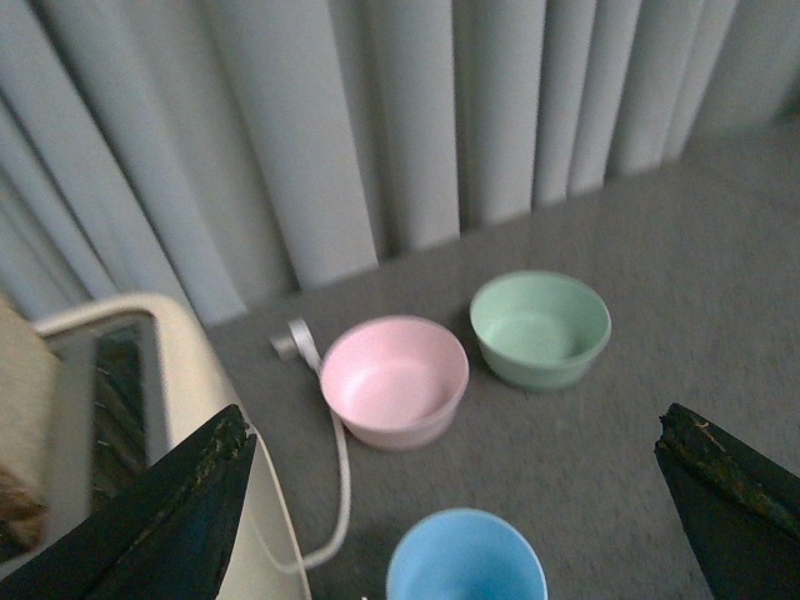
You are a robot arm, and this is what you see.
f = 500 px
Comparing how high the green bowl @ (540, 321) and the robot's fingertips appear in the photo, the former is higher.
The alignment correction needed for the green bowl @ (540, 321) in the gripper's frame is 12.9 cm right and 18.6 cm down.
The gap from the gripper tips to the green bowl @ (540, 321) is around 40.6 cm.
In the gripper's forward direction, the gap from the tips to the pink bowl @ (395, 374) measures 28.2 cm.
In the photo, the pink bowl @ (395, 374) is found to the left of the gripper.
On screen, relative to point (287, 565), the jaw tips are higher.
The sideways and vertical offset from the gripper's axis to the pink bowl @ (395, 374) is 1.2 cm left and 20.8 cm down.
